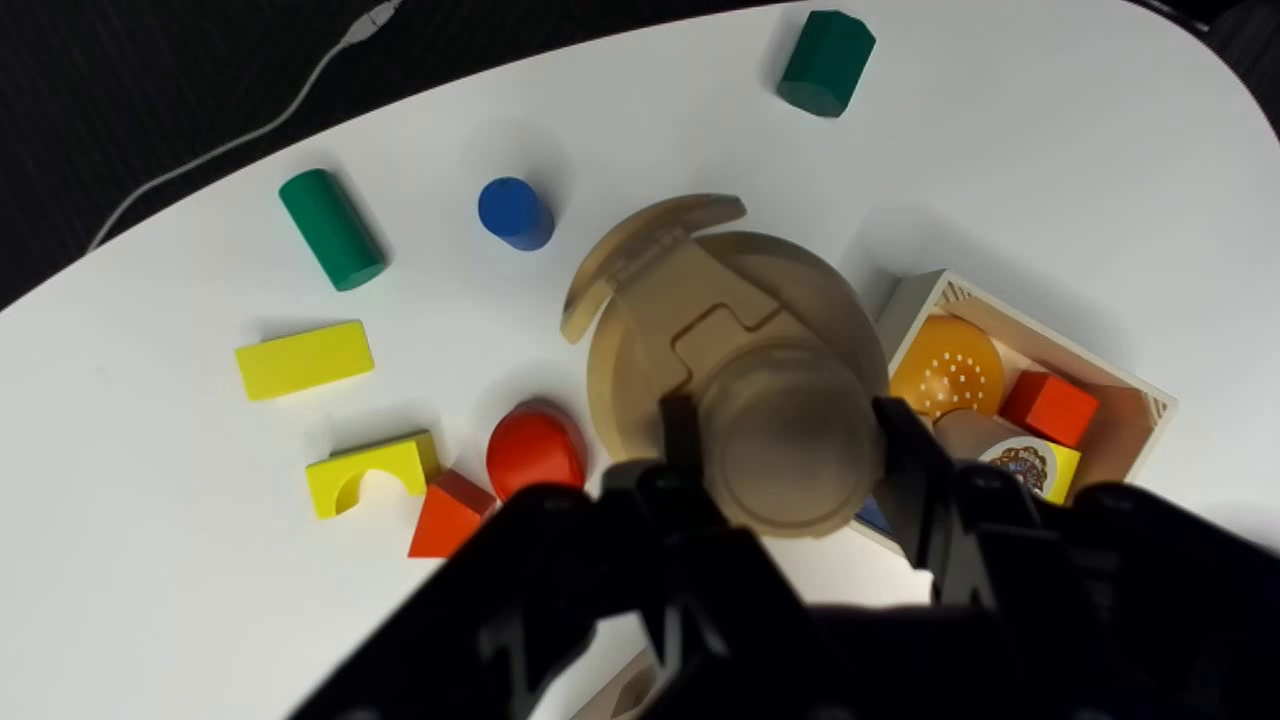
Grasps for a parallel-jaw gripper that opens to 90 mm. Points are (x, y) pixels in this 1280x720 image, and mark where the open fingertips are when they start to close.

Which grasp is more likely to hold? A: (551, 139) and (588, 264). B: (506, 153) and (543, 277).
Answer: B

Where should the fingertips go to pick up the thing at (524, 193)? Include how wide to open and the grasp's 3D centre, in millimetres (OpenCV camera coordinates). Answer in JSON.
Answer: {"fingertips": [[487, 254], [551, 181]], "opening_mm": 50, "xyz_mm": [-65, -75, 381]}

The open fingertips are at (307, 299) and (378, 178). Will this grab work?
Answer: Yes

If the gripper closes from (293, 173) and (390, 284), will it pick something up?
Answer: Yes

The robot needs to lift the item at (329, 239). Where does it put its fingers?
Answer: [[300, 255], [378, 208]]

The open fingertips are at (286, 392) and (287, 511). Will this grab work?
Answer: No

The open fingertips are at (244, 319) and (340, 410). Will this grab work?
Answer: Yes

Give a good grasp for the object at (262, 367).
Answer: [[290, 317], [315, 407]]

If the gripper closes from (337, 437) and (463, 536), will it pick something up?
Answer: Yes

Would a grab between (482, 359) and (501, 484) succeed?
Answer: No

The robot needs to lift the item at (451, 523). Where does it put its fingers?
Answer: [[387, 423], [425, 564]]

